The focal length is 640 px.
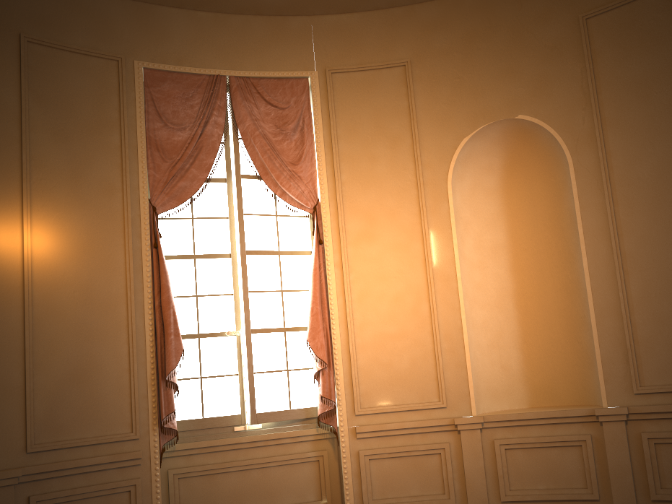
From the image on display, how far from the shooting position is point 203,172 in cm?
502

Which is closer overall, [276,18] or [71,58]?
[71,58]

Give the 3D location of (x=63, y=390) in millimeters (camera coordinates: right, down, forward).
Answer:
(-1786, 915, 4245)

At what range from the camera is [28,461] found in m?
4.03

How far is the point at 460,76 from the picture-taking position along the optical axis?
17.0 feet

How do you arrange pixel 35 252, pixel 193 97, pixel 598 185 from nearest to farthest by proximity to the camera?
pixel 35 252, pixel 598 185, pixel 193 97

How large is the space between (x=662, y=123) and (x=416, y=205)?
6.06 feet

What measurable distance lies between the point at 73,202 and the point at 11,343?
3.42 feet

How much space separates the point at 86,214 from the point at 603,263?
3673 mm

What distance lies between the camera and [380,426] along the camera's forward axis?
4.76 m

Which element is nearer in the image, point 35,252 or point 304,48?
point 35,252

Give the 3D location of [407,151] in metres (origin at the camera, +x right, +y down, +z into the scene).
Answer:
(0.58, -0.81, 5.19)

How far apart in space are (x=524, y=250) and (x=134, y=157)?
124 inches

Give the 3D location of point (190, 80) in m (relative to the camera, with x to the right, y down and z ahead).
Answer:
(-1.14, -1.34, 5.15)

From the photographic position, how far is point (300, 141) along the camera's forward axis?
17.2 ft

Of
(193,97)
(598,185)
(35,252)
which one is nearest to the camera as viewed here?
(35,252)

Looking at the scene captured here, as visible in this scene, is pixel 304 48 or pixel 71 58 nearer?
pixel 71 58

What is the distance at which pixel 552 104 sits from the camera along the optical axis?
487 cm

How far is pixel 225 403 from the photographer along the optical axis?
489 centimetres

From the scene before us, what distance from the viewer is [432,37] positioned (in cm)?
532

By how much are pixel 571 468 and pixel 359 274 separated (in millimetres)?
2121

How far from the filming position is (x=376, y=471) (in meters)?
4.74

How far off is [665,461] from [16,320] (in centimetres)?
435
